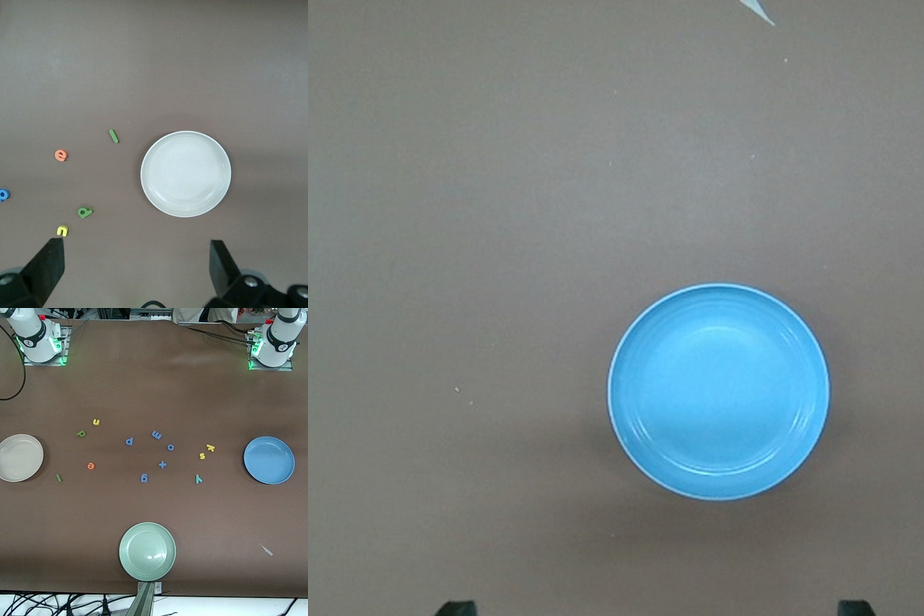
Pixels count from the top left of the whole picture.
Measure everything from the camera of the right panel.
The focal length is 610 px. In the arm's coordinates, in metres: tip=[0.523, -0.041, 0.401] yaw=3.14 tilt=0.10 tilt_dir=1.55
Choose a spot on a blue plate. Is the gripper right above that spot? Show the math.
Blue plate: pixel (718, 391)
Going straight down, the gripper lands at: (687, 369)
Gap right in the picture ≈ 0.028 m
Gap up in the picture ≈ -0.022 m
Picture right, in the arm's axes = (cos(yaw), sin(yaw)) = (cos(3.14), sin(3.14)) = (-1.000, 0.002)
Picture up, in the arm's axes = (-sin(yaw), cos(yaw)) = (-0.002, -1.000)
Move = gap right * picture right + gap up * picture up = 0.028 * (-1.000, 0.002) + (-0.022) * (-0.002, -1.000) = (-0.028, 0.022) m
New position = tip + move = (0.523, -0.041) + (-0.028, 0.022) = (0.495, -0.019) m
Length of the move = sqrt((-0.028)^2 + 0.022^2) = 0.036 m
Lined up (within 0.02 m)? 0.036 >= 0.02, so no
